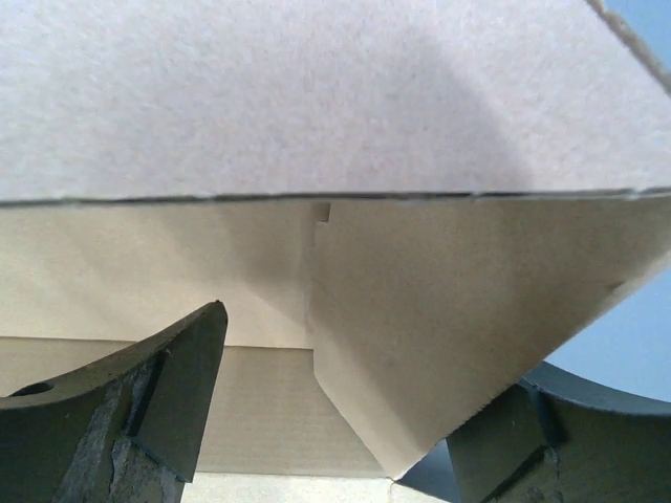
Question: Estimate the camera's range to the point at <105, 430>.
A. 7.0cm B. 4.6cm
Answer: A

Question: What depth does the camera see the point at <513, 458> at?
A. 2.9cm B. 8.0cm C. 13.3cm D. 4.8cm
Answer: B

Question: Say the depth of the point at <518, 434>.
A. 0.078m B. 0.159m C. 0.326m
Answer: A

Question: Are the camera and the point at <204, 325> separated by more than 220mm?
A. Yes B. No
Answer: B

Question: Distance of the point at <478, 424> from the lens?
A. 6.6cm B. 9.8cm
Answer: B

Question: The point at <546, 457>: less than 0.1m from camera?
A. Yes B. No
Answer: A

